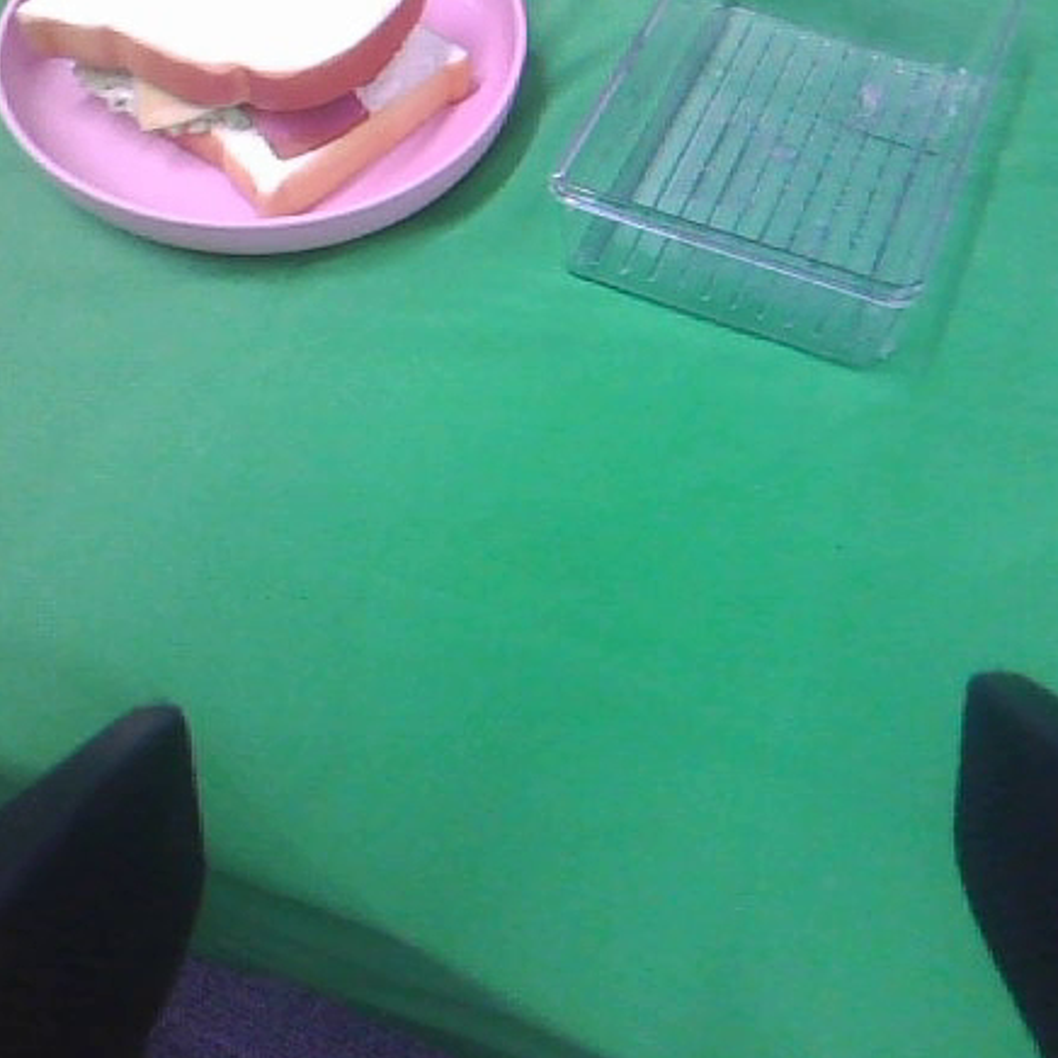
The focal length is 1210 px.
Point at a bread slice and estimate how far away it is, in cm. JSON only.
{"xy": [272, 15], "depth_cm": 44.8}
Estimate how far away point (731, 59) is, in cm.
52.0
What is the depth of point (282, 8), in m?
0.451
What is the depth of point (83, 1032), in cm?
9.2
